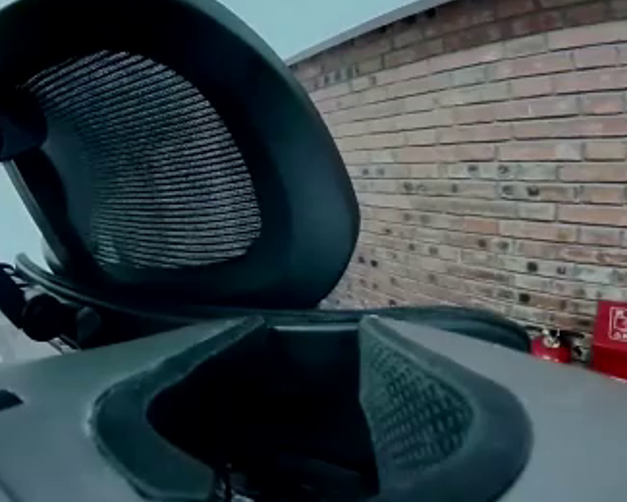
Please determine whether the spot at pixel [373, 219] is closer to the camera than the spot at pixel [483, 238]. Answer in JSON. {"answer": false}
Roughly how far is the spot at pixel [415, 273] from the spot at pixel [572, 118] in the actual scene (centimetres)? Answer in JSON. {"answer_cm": 78.2}
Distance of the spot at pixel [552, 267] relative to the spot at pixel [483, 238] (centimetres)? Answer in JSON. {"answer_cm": 24.0}
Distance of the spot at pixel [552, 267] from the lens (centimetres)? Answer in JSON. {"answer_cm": 76.9}
